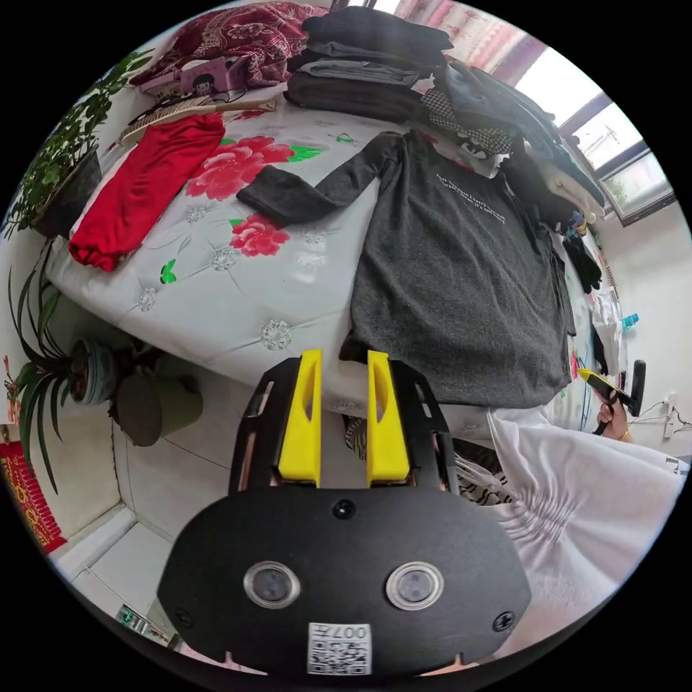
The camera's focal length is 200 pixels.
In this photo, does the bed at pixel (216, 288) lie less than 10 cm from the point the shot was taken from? nope
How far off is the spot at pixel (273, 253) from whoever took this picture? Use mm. around 222 mm
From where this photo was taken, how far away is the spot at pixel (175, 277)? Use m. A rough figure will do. around 0.19 m
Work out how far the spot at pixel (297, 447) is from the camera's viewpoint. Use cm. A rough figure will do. around 7 cm
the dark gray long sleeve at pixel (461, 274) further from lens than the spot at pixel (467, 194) nope
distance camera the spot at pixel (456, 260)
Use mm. around 270 mm
